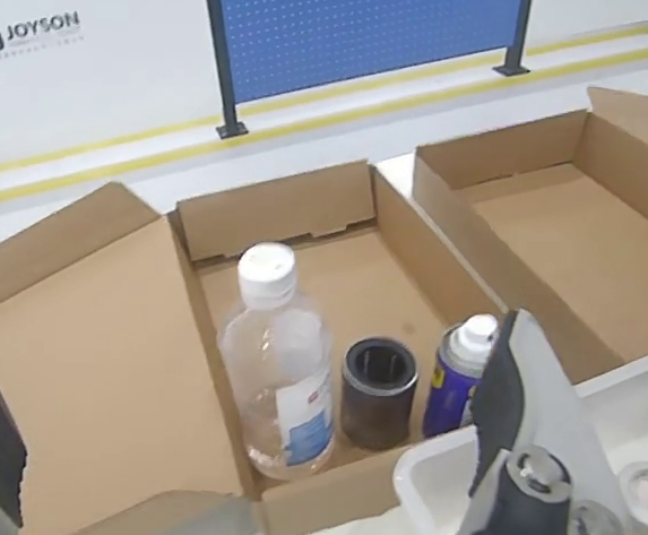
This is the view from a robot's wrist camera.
What's the depth of the surface at column 558, row 34 in this frame?
Answer:
about 290.3 centimeters
How far into the scene is the surface at column 403, row 167, counting from the camera?
Answer:
about 68.9 centimeters
the surface at column 441, row 506 further from lens than the surface at column 180, row 126
True or false?
Answer:
false
